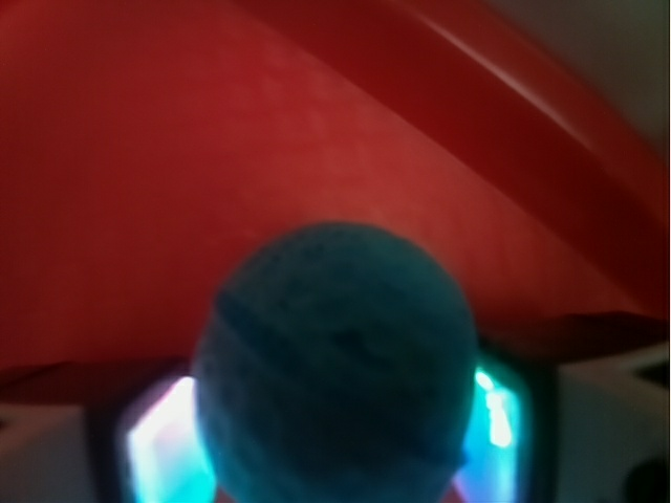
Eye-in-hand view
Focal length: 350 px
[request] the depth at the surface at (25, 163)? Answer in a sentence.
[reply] The z-distance from the camera to the surface at (25, 163) is 89 millimeters.
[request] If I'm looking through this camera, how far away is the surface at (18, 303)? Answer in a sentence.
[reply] The surface at (18, 303) sits 90 millimeters from the camera.
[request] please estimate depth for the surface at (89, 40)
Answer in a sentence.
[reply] Looking through the camera, the surface at (89, 40) is about 89 millimeters away.
